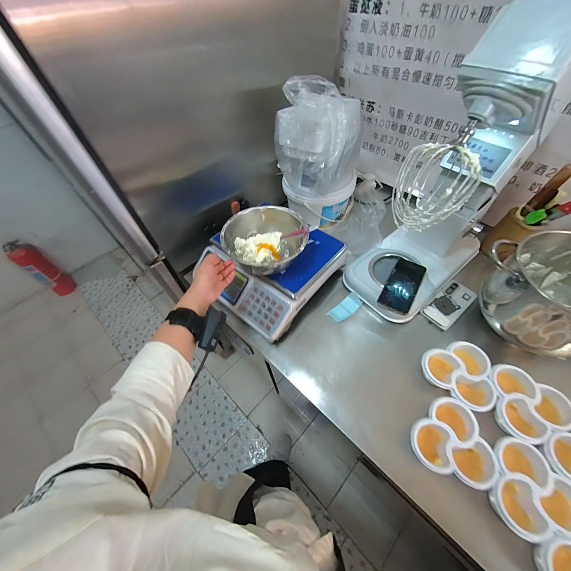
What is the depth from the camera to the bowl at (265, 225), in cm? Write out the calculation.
Edge pixels: (219, 239), (308, 239)
Physical size across the view: about 22.5 cm
Size in the image = 308 - 219 = 89 px
Focal length: about 250 px
Distance = focal length * physical size / size in the image = 250 * 22.5 / 89 = 63.2 cm
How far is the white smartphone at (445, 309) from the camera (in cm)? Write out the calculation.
Edge pixels: (466, 287), (431, 323)
Physical size across the view: about 13.5 cm
Size in the image = sqrt((466 - 431)^2 + (323 - 287)^2) = 50 px
Distance = focal length * physical size / size in the image = 250 * 13.5 / 50 = 67.5 cm
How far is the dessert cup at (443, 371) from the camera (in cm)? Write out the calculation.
Edge pixels: (422, 357), (453, 375)
Physical size across the view: about 8.1 cm
Size in the image = sqrt((453 - 422)^2 + (375 - 357)^2) = 36 px
Distance = focal length * physical size / size in the image = 250 * 8.1 / 36 = 56.2 cm
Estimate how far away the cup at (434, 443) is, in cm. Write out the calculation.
Edge pixels: (431, 419), (432, 471)
Physical size across the view: about 10.2 cm
Size in the image = sqrt((432 - 431)^2 + (471 - 419)^2) = 52 px
Distance = focal length * physical size / size in the image = 250 * 10.2 / 52 = 49.0 cm
